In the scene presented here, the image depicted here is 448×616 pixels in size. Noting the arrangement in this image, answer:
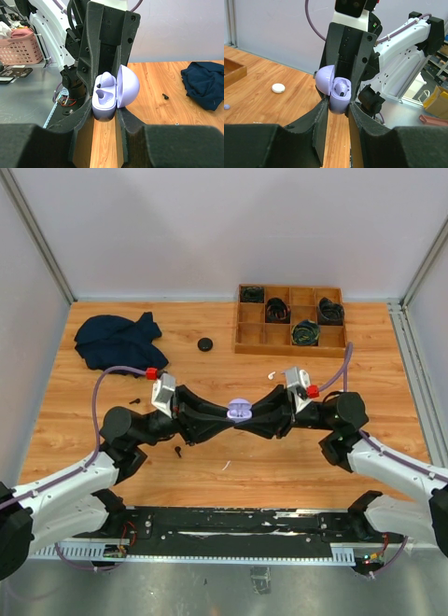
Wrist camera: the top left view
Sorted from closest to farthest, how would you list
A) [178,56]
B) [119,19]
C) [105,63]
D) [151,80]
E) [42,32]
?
[119,19] < [105,63] < [42,32] < [151,80] < [178,56]

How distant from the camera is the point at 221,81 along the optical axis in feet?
1.560

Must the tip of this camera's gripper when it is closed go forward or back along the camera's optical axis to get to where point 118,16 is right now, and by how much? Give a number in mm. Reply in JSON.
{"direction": "forward", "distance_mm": 35}

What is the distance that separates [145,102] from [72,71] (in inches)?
11.26

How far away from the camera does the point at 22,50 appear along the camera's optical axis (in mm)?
744

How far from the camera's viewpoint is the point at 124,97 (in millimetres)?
105

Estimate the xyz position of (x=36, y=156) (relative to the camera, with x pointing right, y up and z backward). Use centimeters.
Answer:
(-2.1, -2.1, -3.8)

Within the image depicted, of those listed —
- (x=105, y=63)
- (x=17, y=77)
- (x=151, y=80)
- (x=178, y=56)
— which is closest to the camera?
(x=105, y=63)

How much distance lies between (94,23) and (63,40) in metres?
0.216

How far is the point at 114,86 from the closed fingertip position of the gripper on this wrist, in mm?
30

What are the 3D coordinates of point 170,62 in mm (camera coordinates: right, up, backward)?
(322, 114, -740)

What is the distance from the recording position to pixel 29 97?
1.863 ft

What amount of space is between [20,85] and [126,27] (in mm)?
647

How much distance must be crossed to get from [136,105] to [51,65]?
1.784 ft

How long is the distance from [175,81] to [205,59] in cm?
31.7

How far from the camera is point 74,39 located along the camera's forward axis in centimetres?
31.5

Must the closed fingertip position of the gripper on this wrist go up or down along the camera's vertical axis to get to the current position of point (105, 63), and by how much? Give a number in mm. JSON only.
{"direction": "up", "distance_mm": 49}

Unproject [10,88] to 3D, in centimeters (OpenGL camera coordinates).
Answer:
(-46.4, -2.4, -62.4)

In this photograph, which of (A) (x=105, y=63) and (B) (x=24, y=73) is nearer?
(A) (x=105, y=63)

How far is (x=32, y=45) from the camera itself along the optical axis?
0.738 metres

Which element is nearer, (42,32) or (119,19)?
(119,19)

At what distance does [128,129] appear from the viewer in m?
0.066

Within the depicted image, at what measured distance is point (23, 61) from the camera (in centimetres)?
78.5

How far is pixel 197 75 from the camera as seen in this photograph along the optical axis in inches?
21.10

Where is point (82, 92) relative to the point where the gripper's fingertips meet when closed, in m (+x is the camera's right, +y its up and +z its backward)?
(-0.102, -0.018, -0.376)

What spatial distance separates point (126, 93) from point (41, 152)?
0.073 m
